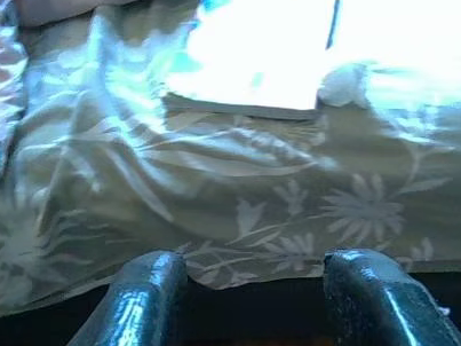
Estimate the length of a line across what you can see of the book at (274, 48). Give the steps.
Actual span ≈ 14.9 cm
Edge pixels: (185, 40), (324, 53)
Span in pixels = √((324 − 185)² + (53 − 40)²) = 140 px
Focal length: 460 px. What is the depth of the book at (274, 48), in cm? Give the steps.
Distance = focal length × actual span ÷ span in pixels = 460 × 14.9 ÷ 140 = 49.0 cm
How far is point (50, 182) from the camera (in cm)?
45.6
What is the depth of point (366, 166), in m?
0.43
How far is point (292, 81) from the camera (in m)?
0.45
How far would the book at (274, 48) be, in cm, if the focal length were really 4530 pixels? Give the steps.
Distance = focal length × actual span ÷ span in pixels = 4530 × 14.9 ÷ 140 = 482.1 cm
